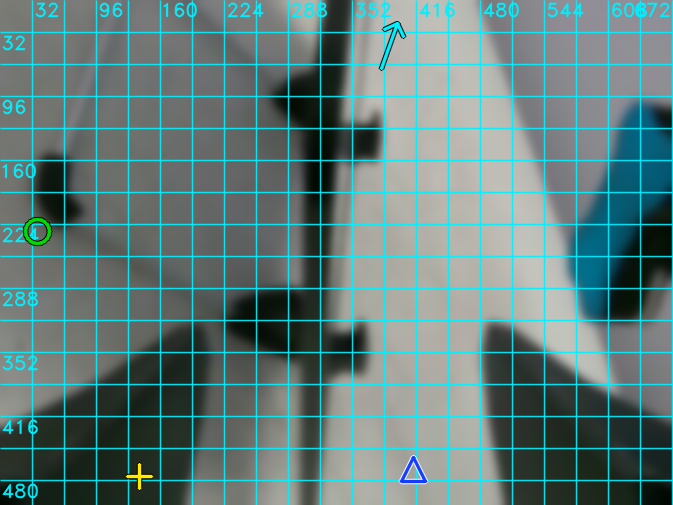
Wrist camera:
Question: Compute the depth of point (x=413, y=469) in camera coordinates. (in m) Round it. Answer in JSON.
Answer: {"value_m": 0.40}

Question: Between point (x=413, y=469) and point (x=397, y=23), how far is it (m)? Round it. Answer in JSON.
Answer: {"value_m": 0.38}

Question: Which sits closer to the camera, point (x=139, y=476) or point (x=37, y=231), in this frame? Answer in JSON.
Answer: {"value": "point (x=139, y=476)"}

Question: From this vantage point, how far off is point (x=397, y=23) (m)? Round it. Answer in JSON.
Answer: {"value_m": 0.62}

